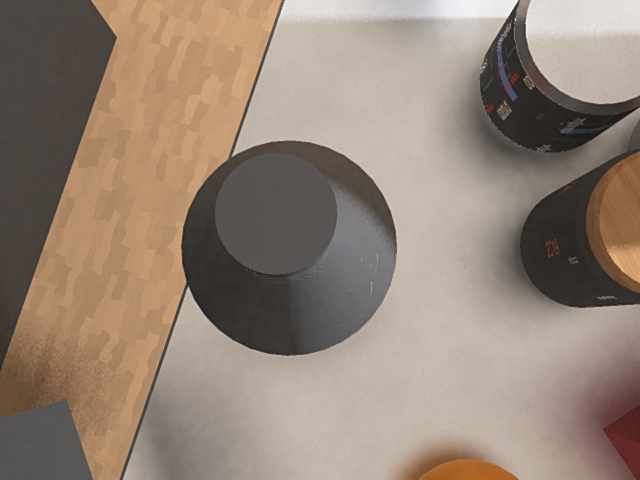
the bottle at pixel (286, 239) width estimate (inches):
2.9
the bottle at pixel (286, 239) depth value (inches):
10.3
